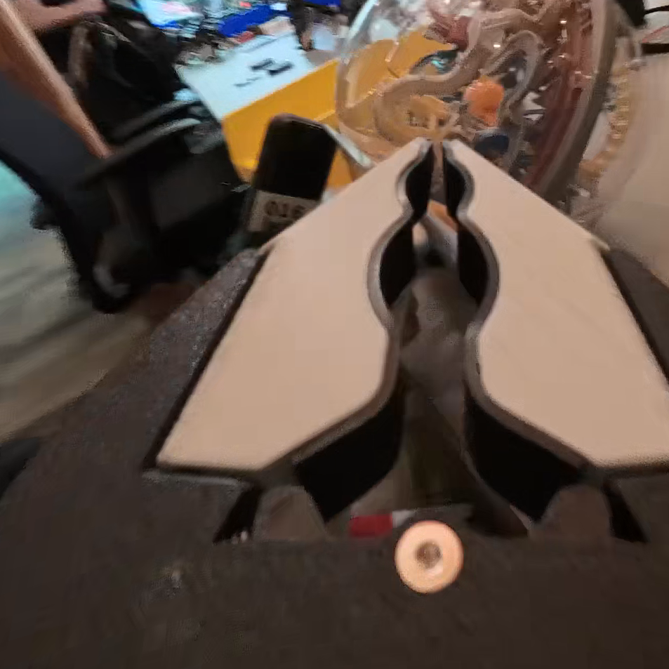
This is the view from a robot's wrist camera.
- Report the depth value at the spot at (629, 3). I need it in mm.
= 611
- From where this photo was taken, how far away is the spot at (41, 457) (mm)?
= 79
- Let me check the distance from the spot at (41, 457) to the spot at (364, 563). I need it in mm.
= 42
